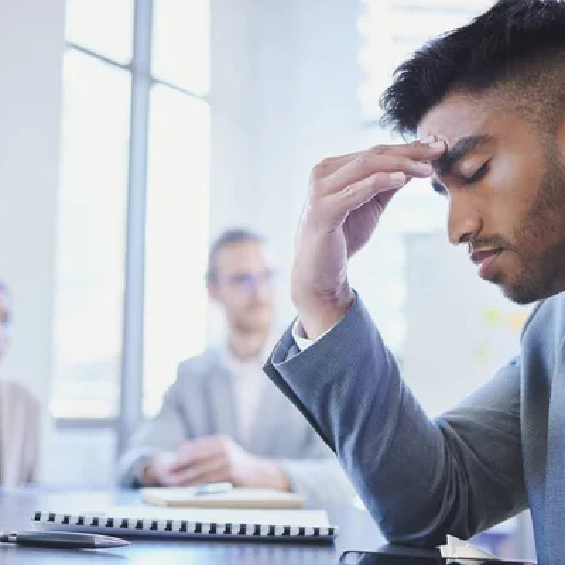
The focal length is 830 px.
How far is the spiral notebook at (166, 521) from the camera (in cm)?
91.9
